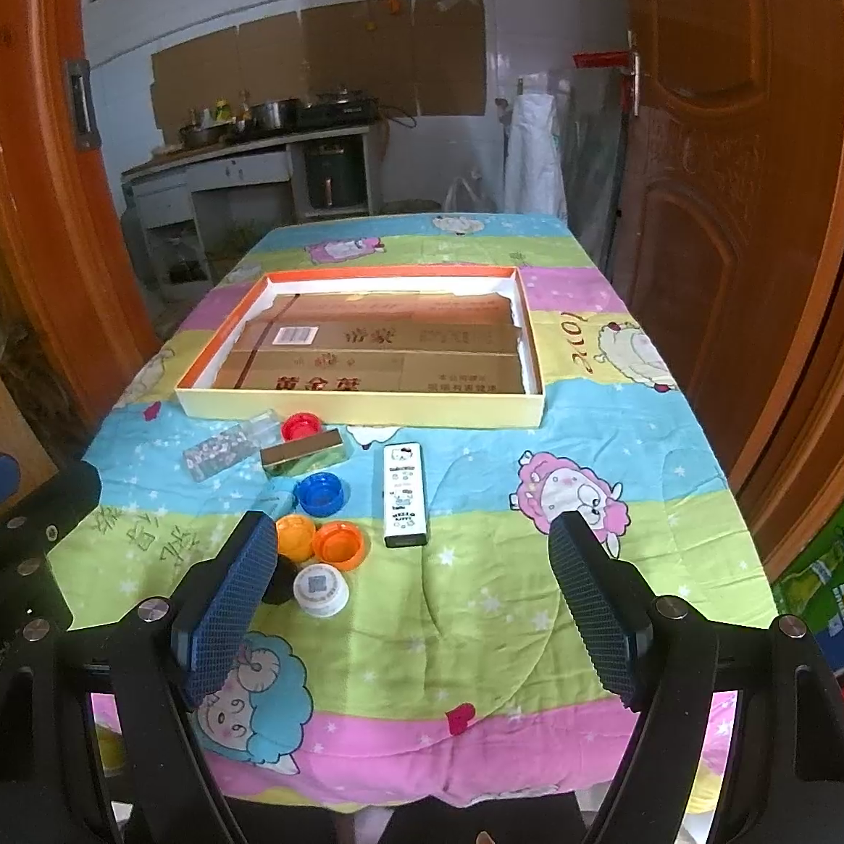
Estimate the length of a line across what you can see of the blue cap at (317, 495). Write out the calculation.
Actual size ≈ 3.2 cm
Edge pixels: (300, 504), (343, 484)
Apparent size = √((343 − 300)² + (504 − 484)²) = 47 px
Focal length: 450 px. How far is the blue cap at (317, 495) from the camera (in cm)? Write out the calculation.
Distance = focal length × actual size ÷ apparent size = 450 × 3.2 ÷ 47 = 30.6 cm
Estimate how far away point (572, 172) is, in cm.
156.7
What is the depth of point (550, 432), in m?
0.323
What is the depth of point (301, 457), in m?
0.301
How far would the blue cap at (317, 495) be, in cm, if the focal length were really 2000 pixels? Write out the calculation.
Distance = focal length × actual size ÷ apparent size = 2000 × 3.2 ÷ 47 = 136.2 cm
